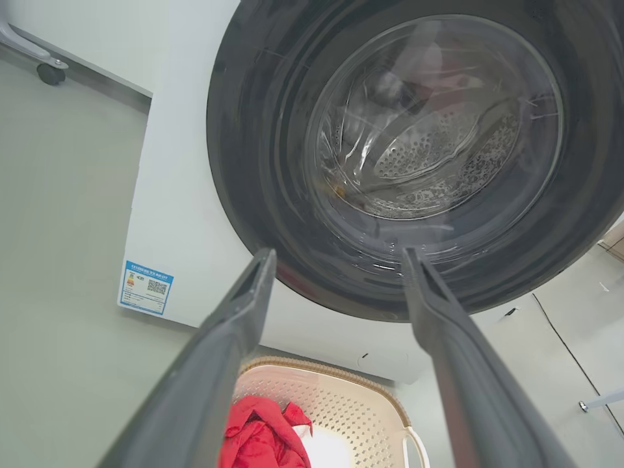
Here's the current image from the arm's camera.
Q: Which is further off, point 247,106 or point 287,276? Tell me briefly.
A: Point 287,276, it's more distant.
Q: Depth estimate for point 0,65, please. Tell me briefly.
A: It's 0.898 m away.
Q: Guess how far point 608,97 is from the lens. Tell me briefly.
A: That's 0.281 m.
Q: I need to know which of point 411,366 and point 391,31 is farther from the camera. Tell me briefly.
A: Probably point 411,366.
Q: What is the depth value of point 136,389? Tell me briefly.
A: Around 0.488 m.
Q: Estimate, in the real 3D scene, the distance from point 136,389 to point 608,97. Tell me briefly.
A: I get 0.702 m.
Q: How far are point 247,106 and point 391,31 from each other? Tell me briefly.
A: approx 0.151 m
